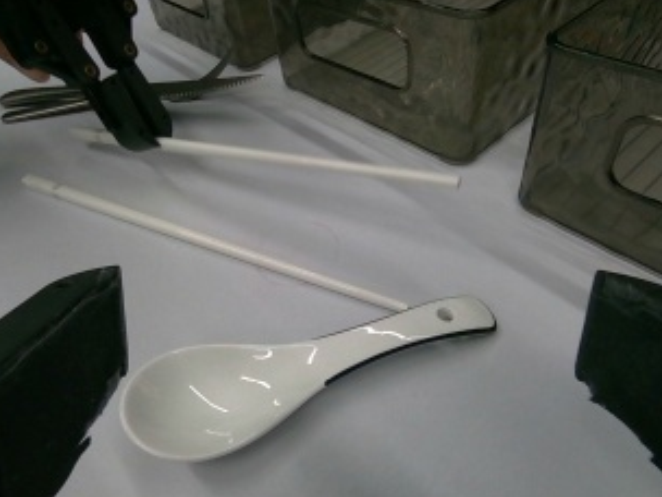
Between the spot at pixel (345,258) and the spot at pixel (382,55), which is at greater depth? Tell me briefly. It's the spot at pixel (382,55).
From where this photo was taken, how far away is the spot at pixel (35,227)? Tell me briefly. About 25.4 centimeters.
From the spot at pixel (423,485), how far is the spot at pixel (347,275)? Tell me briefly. Estimated: 8.7 centimeters.
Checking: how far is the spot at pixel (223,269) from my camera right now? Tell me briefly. The camera is 21.6 centimeters from the spot at pixel (223,269).
